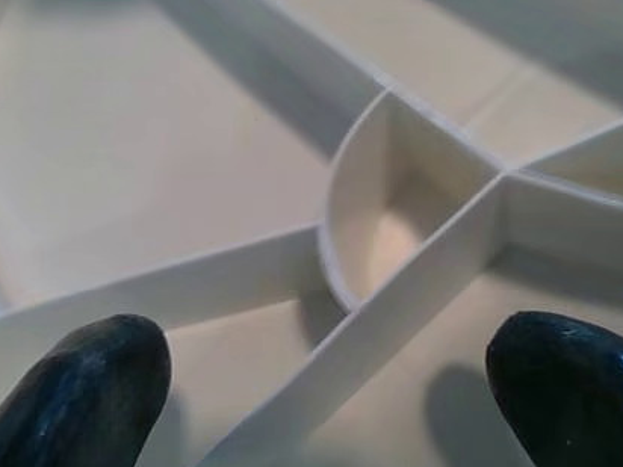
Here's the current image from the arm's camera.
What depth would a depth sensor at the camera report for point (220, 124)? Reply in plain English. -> I'd say 0.163 m.
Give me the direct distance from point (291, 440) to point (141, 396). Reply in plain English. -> My estimate is 0.040 m.
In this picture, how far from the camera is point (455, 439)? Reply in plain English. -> About 0.113 m from the camera.
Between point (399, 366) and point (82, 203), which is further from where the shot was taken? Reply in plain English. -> Point (82, 203) is the farther one.
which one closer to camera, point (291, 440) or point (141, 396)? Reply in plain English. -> That's point (141, 396).
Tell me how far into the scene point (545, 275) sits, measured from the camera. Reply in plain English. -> 0.117 m from the camera.
